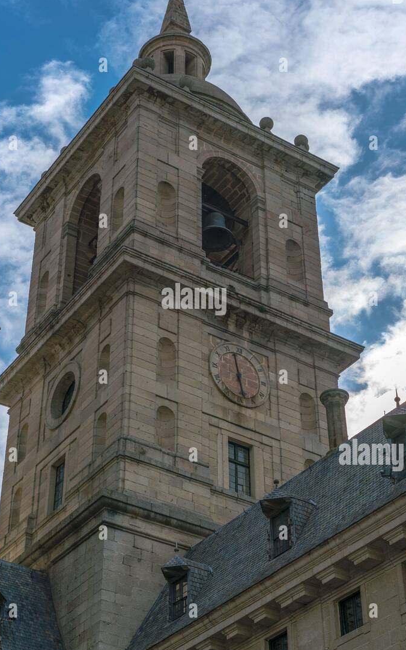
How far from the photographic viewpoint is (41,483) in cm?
4769

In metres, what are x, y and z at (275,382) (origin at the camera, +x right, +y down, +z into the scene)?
(2.97, 2.38, 48.96)

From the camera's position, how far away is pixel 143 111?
5313 cm

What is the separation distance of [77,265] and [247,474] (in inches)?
575

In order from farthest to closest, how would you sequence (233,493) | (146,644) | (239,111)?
1. (239,111)
2. (233,493)
3. (146,644)

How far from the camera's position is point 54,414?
49.1 metres

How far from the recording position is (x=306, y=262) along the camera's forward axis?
55.0 m

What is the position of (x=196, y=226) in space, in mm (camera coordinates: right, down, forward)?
(-297, -4249, 51227)

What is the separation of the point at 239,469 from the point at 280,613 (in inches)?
667

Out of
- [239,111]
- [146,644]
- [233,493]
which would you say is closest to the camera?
[146,644]

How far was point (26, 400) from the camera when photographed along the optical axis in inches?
2052

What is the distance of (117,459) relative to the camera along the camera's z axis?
4200 centimetres

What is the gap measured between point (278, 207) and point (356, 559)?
101ft

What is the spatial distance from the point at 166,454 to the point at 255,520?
6.50 m

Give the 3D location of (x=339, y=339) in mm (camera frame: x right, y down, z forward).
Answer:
(5896, 638, 51670)

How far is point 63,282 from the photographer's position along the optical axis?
53802 mm

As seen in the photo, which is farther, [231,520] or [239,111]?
[239,111]

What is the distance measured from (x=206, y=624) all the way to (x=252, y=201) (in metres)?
28.3

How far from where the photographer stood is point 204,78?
2465 inches

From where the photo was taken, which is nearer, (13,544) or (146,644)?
(146,644)

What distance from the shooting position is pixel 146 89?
2105 inches

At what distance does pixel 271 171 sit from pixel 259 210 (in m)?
3.01
